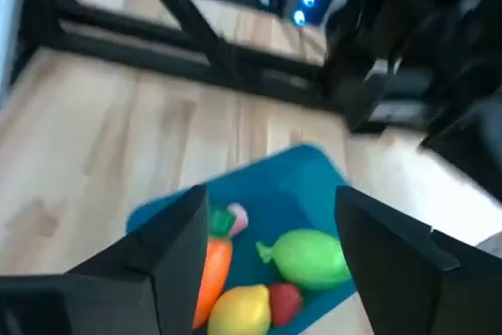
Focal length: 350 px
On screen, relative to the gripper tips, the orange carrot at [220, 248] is lower.
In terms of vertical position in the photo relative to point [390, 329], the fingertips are further up.
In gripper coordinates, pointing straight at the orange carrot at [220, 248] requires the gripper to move down.
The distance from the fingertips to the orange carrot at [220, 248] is 171 millimetres.
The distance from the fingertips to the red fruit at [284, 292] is 185 millimetres.
